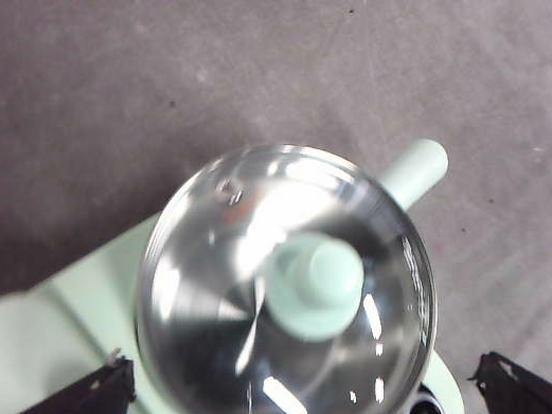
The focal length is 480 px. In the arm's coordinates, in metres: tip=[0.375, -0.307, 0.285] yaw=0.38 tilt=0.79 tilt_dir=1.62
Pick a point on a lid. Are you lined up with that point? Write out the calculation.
Lid: at (288, 313)
Where the gripper would land if lowered straight down: (235, 404)
Error right in the image: about 0.017 m
Error up in the image: about 0.037 m
Image right, in the arm's axes = (cos(yaw), sin(yaw)) = (cos(0.38), sin(0.38)) = (0.929, 0.371)
Image up, in the arm's axes = (-sin(yaw), cos(yaw)) = (-0.371, 0.929)
Move = error right * image right + error up * image up = 0.017 * (0.929, 0.371) + 0.037 * (-0.371, 0.929) = (0.002, 0.041) m
New position = tip + move = (0.375, -0.307) + (0.002, 0.041) = (0.377, -0.266) m
Distance to move = sqrt(0.002^2 + 0.041^2) = 0.041 m
Lined up (within 0.02 m)? 0.041 >= 0.02, so no
